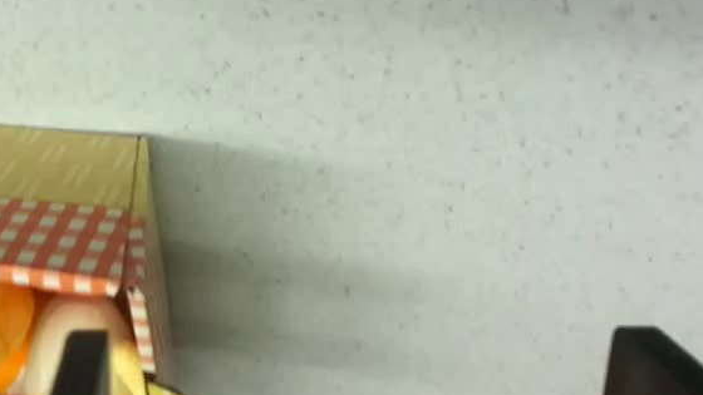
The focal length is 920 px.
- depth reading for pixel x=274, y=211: 39.4 cm
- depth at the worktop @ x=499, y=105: 34.9 cm
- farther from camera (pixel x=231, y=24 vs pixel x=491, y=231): pixel x=491, y=231
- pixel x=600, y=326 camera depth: 42.4 cm
